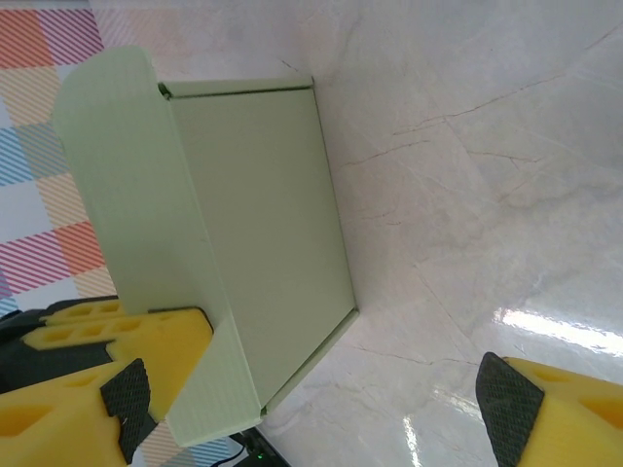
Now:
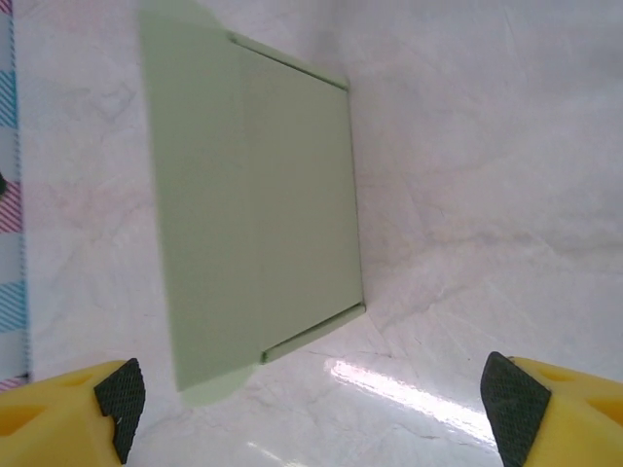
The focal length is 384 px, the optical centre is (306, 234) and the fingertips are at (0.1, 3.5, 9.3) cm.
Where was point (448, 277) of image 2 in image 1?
[543, 259]
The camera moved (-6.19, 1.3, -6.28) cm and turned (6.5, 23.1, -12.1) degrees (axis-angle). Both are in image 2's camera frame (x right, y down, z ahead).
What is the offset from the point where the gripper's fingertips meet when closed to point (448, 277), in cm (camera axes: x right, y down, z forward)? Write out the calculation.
Same point in image 1: (543, 259)
Lens distortion: small
Without the rotation = (543, 259) rotated by (-6.5, -23.1, 12.1) degrees = (354, 325)
Parallax in x = 354 - 448 = -94 px
Pixels from centre = 354 - 306 = 48 px
Depth = (focal length × move right - pixels from centre × move ahead) / parallax = (384 × (-6.19) - 48 × (-6.28)) / (-94) = (-2376.96 - (-301.44)) / (-94) = -2075.52 / (-94) = 22.1 cm
Right of the camera = (x - centre x) × depth / focal length = (448 - 306) × 22.1 / 384 = 8.2 cm
Down from the camera = (y - centre y) × depth / focal length = (277 - 234) × 22.1 / 384 = 2.5 cm
From the fingertips = (right, down, depth) - fingertips = (8.2, 2.5, 22.1) - (0.1, 3.5, 9.3) = (8.1, -1.0, 12.8) cm
Is that point where the fingertips would close? no
